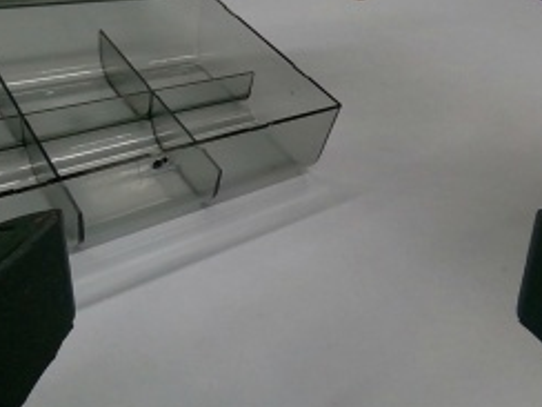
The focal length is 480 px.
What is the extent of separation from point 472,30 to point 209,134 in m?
0.33

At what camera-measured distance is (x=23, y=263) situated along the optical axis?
74 mm

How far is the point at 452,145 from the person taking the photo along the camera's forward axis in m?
0.31

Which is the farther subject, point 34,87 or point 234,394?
point 34,87

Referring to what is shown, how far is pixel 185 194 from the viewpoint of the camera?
200 millimetres

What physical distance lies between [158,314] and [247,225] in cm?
6.0

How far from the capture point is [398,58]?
37.7 cm

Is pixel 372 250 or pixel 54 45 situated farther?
pixel 54 45

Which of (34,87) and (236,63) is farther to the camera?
(236,63)

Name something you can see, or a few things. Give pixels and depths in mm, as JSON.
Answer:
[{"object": "dividers", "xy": [154, 107], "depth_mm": 225}]

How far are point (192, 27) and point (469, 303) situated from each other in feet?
0.70

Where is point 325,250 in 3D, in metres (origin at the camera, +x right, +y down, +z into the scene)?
(0.025, 0.021, 0.218)

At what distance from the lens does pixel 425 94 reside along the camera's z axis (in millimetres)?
346

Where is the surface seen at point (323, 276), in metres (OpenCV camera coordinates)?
(0.022, 0.032, 0.207)

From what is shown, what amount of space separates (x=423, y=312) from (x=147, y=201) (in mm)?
124

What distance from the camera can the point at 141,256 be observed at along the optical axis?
0.19 m

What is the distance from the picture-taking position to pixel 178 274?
0.622ft

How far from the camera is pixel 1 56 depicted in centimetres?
23.4
